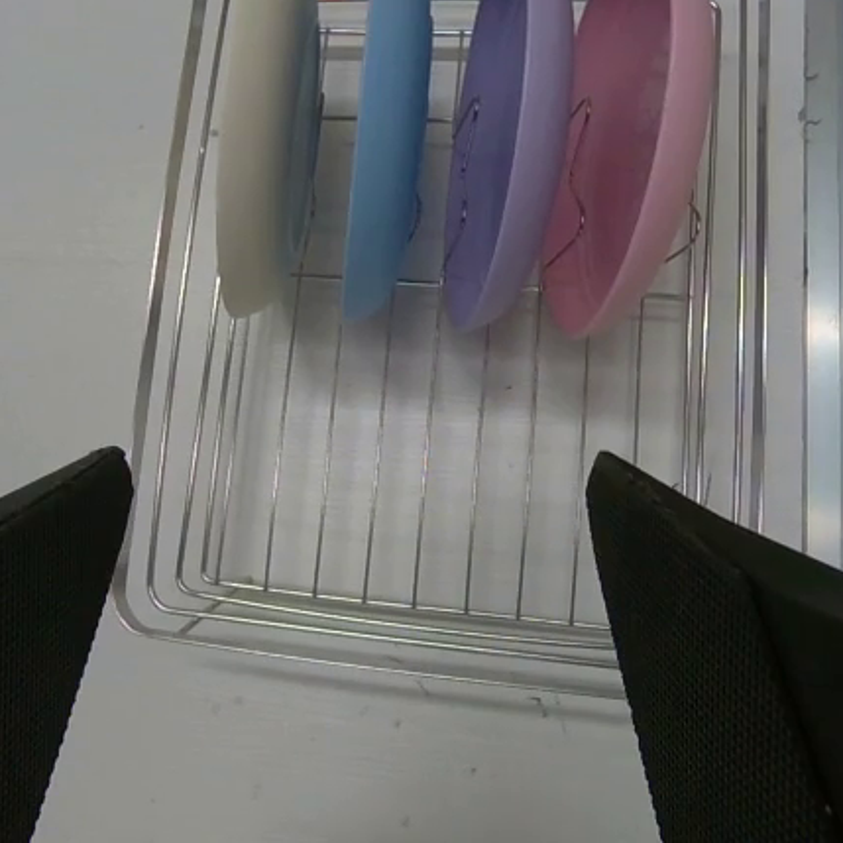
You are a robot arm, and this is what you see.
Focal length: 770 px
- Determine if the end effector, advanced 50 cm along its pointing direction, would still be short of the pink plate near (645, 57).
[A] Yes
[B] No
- [B]
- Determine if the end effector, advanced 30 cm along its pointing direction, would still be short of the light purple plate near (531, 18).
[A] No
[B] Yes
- [A]
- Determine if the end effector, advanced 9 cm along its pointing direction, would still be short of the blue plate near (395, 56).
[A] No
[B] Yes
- [B]
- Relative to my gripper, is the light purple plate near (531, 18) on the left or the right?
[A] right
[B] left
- [A]
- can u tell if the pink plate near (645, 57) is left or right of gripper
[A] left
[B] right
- [B]
